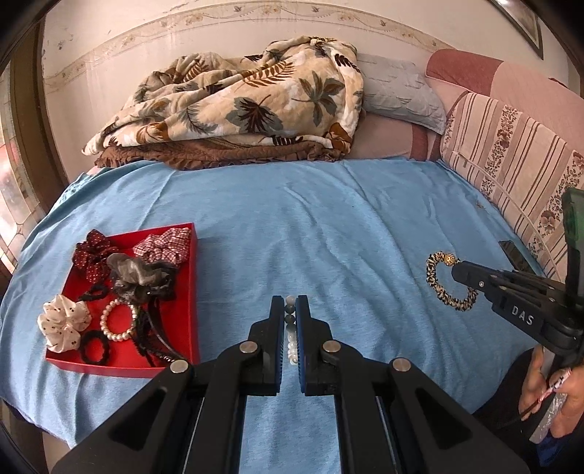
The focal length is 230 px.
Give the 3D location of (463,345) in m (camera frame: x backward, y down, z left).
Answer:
(-0.219, 0.140, -0.243)

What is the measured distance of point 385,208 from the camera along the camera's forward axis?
1.474 feet

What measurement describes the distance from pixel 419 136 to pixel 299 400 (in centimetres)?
85.3

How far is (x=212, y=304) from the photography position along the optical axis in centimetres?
27.6

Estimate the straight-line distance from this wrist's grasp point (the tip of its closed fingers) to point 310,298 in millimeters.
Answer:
164

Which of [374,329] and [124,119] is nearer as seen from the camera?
[374,329]

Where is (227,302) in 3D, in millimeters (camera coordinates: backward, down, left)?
(-279, 76, 82)

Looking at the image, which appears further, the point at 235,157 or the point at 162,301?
the point at 235,157

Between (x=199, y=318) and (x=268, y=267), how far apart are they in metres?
0.124

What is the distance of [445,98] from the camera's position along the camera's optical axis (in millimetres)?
566

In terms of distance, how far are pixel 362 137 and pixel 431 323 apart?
1.927 ft

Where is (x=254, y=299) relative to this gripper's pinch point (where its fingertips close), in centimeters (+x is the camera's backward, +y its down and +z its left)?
(-15.5, 3.7, 4.7)

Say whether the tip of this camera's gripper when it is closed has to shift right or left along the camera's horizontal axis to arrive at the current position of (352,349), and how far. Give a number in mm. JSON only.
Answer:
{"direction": "right", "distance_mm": 23}

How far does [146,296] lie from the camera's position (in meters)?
0.234

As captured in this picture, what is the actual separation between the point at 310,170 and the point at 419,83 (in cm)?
59.2

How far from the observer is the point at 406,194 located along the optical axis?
494mm

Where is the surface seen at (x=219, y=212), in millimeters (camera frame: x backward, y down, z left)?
(-417, -63, 137)

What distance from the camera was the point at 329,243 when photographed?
36.7 cm

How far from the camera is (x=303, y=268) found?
327 millimetres

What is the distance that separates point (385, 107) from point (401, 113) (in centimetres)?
6.6

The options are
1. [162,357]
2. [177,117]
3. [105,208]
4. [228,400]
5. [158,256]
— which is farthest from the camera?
[177,117]

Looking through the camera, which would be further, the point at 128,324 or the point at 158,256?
the point at 158,256

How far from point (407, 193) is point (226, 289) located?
474 mm

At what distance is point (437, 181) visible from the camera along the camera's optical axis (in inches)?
22.24

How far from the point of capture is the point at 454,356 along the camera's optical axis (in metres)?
0.211

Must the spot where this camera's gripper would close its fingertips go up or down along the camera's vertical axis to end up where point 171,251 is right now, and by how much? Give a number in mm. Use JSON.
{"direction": "up", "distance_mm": 26}

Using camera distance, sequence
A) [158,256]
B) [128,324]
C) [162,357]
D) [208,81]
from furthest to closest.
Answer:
1. [208,81]
2. [158,256]
3. [128,324]
4. [162,357]
